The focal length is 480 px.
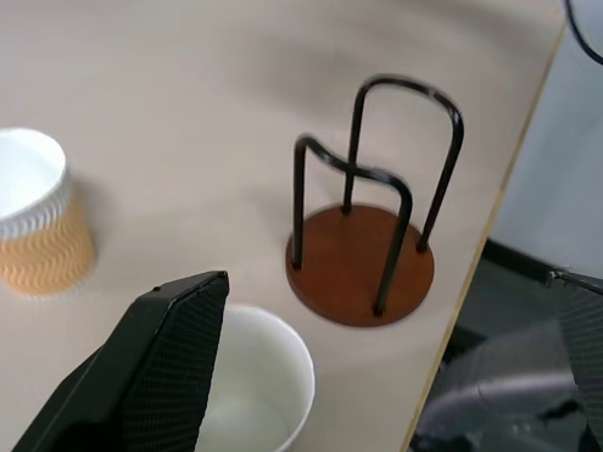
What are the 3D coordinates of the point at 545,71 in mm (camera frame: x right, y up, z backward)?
(262, 167, -506)

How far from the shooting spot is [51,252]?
0.284 metres

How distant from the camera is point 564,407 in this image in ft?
1.371

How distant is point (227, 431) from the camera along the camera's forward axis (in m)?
0.258

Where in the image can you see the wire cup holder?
(362, 262)

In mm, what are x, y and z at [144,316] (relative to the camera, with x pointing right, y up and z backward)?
(-24, -14, -76)

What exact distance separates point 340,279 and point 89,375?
0.867ft

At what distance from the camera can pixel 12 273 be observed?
0.289m

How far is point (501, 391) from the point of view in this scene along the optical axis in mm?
458

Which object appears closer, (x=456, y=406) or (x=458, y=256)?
(x=458, y=256)

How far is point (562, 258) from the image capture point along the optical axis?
1.049 m

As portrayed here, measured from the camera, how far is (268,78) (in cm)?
49.0

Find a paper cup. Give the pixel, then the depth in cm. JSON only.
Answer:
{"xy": [251, 402], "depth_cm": 25.9}

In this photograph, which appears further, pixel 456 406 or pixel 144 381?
pixel 456 406

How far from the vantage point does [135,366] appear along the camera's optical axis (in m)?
0.065

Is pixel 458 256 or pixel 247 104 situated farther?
pixel 247 104

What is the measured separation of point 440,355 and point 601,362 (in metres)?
0.228

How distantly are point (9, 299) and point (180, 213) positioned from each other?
0.413ft

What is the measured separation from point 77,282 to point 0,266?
4.8 cm
